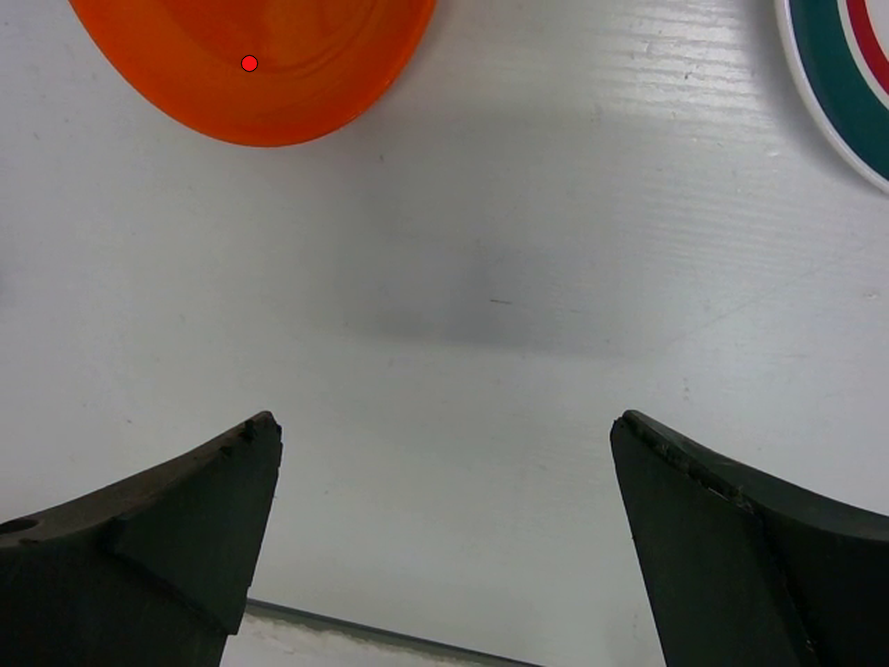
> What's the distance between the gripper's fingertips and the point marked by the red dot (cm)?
approximately 16.2 centimetres
